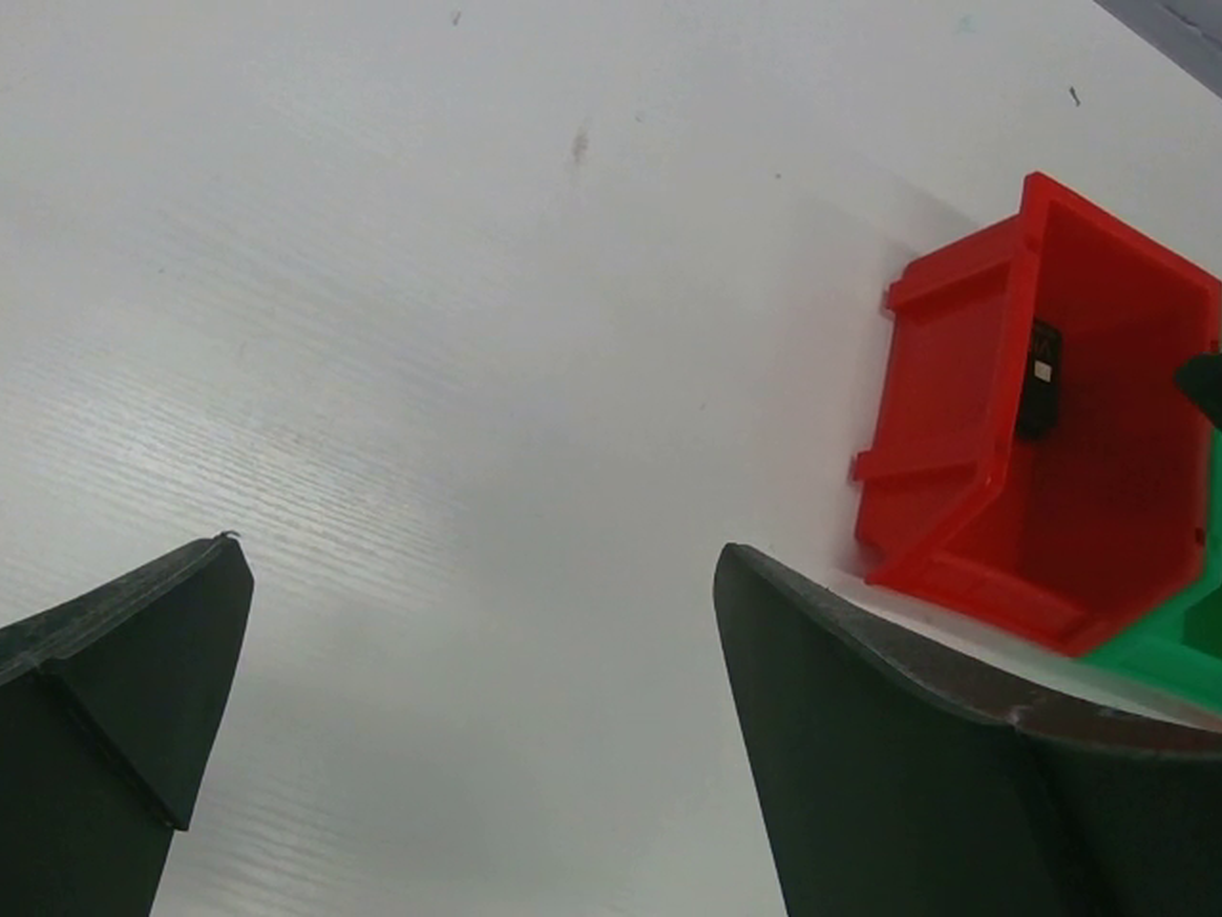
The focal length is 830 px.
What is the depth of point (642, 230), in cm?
36.3
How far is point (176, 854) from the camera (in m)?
0.273
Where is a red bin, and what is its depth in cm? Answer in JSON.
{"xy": [1030, 526], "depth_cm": 41.1}
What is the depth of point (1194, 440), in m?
0.351
